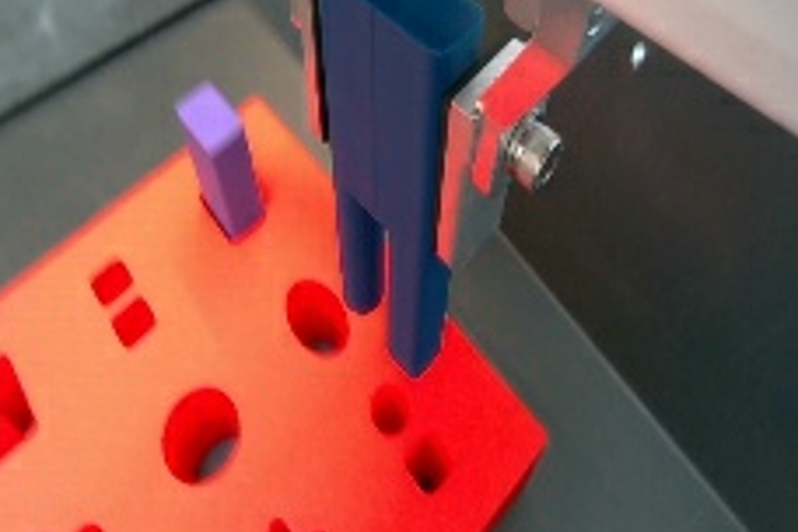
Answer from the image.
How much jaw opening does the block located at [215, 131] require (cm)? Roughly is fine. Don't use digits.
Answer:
three centimetres
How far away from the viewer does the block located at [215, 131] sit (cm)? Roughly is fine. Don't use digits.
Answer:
twenty-six centimetres
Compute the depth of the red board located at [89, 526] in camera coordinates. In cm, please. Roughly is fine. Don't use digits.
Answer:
twenty-four centimetres
